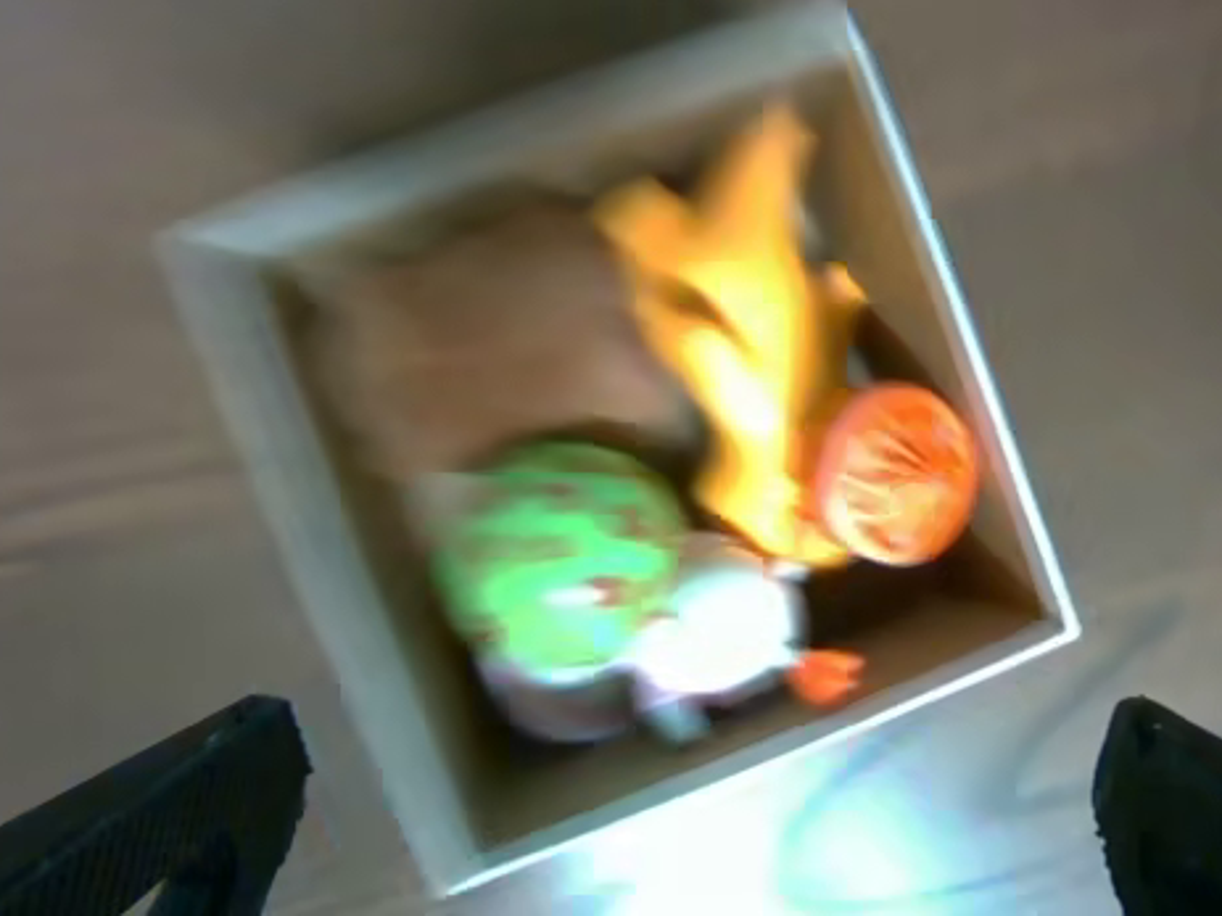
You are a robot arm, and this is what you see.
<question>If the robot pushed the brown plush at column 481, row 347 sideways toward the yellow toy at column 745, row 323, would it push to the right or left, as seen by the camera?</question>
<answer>right</answer>
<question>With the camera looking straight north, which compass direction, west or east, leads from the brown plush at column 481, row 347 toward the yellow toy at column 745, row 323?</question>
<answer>east</answer>
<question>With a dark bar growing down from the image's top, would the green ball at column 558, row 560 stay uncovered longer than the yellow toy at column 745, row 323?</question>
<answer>yes</answer>
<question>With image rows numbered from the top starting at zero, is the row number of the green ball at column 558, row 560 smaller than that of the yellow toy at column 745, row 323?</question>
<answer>no</answer>
